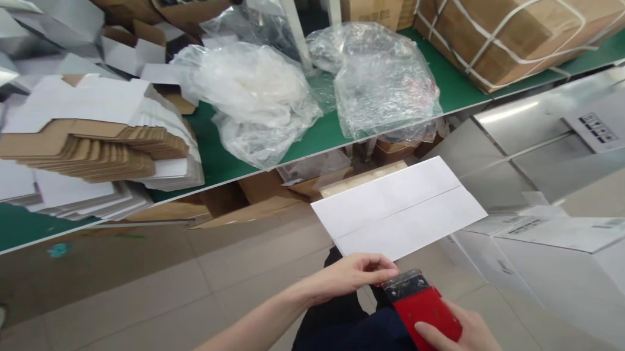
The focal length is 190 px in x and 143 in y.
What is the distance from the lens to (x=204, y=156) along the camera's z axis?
0.75 m

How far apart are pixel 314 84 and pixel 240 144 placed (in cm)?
40.5

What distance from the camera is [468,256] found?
30.34 inches

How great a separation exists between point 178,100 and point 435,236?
0.95 metres

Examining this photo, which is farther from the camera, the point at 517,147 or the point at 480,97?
the point at 480,97

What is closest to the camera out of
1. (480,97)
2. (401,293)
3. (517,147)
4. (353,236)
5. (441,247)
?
(401,293)

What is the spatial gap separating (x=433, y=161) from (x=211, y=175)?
0.70 m

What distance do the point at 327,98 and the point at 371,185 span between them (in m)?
0.47

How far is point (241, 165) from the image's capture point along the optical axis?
75.1cm

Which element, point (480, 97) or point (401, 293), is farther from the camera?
point (480, 97)

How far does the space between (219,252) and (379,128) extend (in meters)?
1.44

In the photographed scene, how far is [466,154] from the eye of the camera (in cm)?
70.1

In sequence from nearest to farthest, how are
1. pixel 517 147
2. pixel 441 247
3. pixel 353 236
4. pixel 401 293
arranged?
1. pixel 401 293
2. pixel 353 236
3. pixel 517 147
4. pixel 441 247

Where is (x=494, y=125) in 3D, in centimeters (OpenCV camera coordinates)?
(71.5, -27.7, 57.7)

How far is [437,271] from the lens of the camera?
1.01m

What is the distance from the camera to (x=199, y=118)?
2.563ft

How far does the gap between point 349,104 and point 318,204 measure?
0.47 meters

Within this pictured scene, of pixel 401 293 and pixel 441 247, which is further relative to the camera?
pixel 441 247

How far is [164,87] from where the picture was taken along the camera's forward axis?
29.59 inches

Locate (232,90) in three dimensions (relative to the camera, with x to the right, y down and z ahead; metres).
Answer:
(-0.183, -0.283, 0.574)

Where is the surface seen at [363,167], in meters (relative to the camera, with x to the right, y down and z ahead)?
(0.404, -0.089, 1.447)

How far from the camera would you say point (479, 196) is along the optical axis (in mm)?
741

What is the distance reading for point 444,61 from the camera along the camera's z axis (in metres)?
0.70
